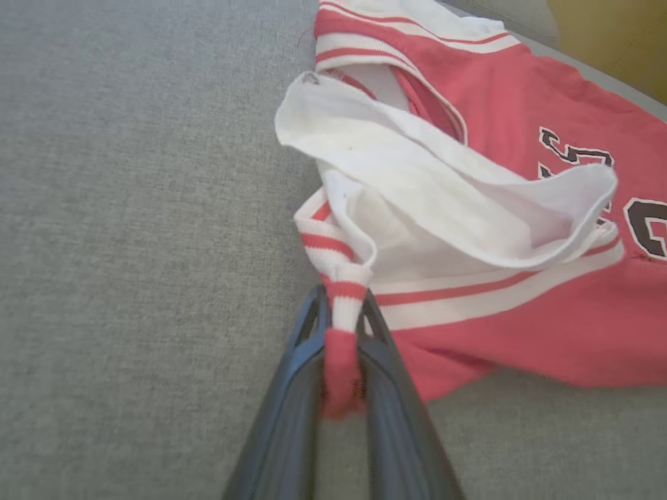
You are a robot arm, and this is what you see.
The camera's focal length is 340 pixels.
Pixel (622, 128) is at a depth of 10.3 inches.
Pixel (101, 105) has a depth from the camera of 5.4 inches.
Straight-line distance, pixel (622, 128) to pixel (627, 80): 18.0 inches.
Between pixel (467, 152) and pixel (345, 120), the distance is 2.0 inches.
Looking through the camera, pixel (627, 80) is about 22.3 inches away.
Between pixel (345, 120) and pixel (567, 164), the object deeper in the scene is pixel (567, 164).
The vector from pixel (101, 105) to pixel (567, 164) has a length of 9.6 inches.
Pixel (259, 250) sits 5.0 inches from the camera.
